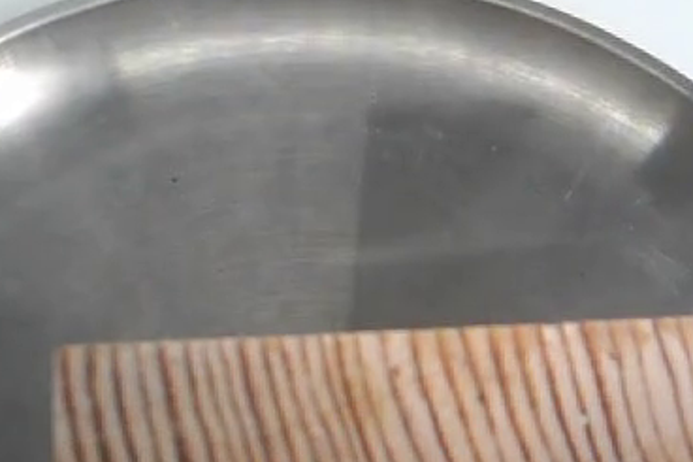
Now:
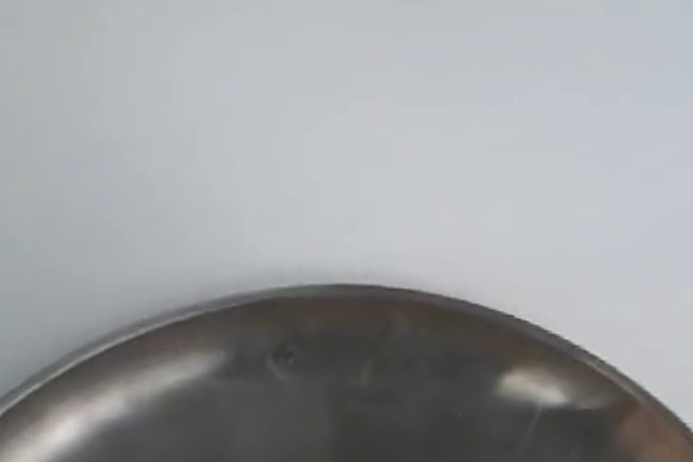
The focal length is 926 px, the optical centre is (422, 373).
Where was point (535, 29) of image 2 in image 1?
out of view
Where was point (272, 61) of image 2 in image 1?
out of view
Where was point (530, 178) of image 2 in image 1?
out of view
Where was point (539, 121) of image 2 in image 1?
out of view
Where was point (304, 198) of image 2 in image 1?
out of view
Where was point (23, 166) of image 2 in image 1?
out of view
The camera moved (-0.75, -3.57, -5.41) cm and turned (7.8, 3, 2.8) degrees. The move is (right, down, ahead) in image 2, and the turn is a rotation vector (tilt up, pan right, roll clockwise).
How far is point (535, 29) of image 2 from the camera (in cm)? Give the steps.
In image 1: out of view, so can't triangulate
Depth by eye: about 35.1 cm
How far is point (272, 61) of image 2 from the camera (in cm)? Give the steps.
In image 1: out of view, so can't triangulate
Depth by eye: about 33.2 cm
